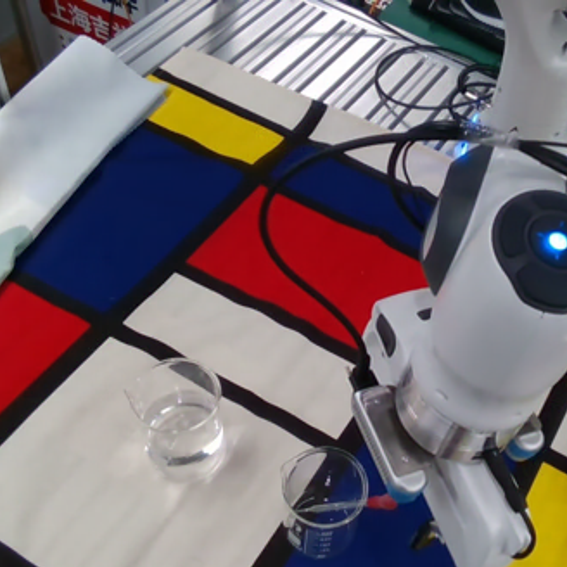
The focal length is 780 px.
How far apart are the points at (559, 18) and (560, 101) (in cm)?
9.9
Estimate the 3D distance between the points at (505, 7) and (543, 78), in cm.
9.9
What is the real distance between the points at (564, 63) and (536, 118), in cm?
8.2
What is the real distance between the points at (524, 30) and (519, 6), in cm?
3.1
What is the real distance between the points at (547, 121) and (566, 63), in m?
0.08
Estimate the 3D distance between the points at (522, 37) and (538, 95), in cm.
8.1
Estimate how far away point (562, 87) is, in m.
0.97
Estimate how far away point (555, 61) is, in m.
0.95
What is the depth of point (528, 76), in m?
0.97
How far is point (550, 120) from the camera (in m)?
1.01
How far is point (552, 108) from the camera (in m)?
1.00
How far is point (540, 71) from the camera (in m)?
0.96
